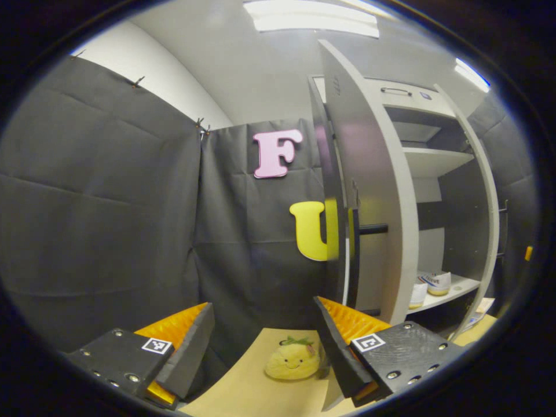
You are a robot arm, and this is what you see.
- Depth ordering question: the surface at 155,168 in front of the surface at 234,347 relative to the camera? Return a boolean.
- true
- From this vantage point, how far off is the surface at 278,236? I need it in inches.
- 10.0 inches
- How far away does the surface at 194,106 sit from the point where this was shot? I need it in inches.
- 12.9 inches
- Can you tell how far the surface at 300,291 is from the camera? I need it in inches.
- 9.6 inches
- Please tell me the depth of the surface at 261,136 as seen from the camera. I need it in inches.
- 10.7 inches
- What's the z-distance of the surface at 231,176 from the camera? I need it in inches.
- 10.5 inches
